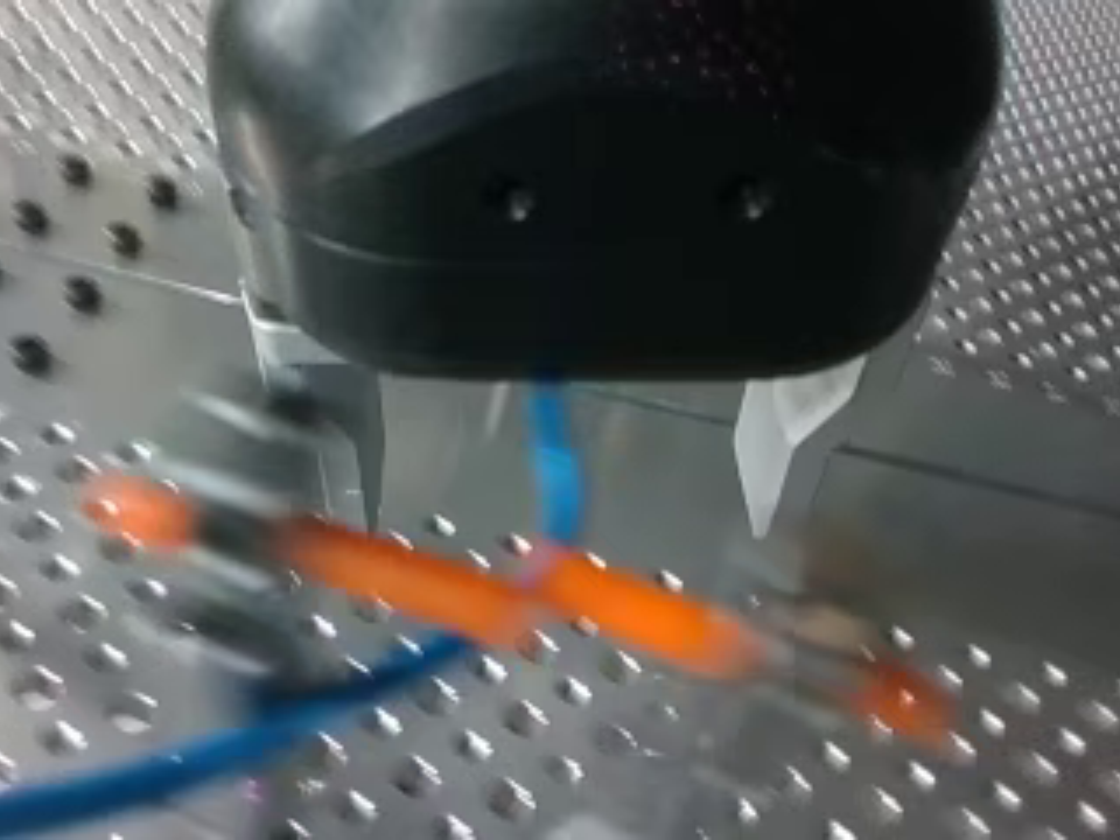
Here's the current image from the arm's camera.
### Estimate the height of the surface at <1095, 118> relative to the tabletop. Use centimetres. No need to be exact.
0

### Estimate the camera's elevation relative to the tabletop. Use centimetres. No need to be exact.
20

